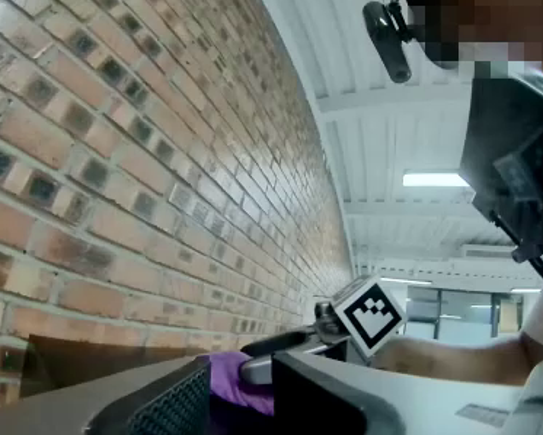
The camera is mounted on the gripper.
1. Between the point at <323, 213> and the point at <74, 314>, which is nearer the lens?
The point at <74, 314>.
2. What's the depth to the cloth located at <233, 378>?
21.1 cm.
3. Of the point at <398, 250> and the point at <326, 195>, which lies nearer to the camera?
The point at <326, 195>.
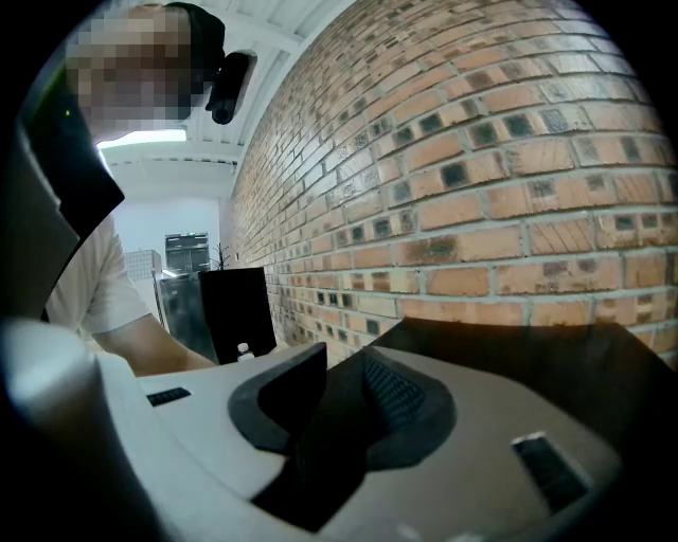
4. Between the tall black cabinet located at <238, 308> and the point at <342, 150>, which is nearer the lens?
The point at <342, 150>.
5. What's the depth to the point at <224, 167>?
189.1 cm.
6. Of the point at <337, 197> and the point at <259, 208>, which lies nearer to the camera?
The point at <337, 197>.
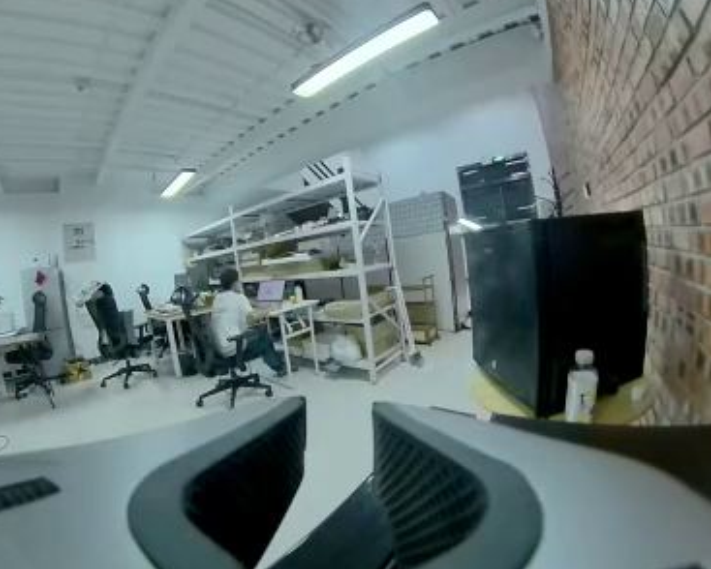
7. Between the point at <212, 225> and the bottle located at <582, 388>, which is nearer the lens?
The bottle located at <582, 388>.
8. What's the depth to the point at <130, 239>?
375.4 cm.
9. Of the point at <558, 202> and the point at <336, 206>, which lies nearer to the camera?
The point at <558, 202>.
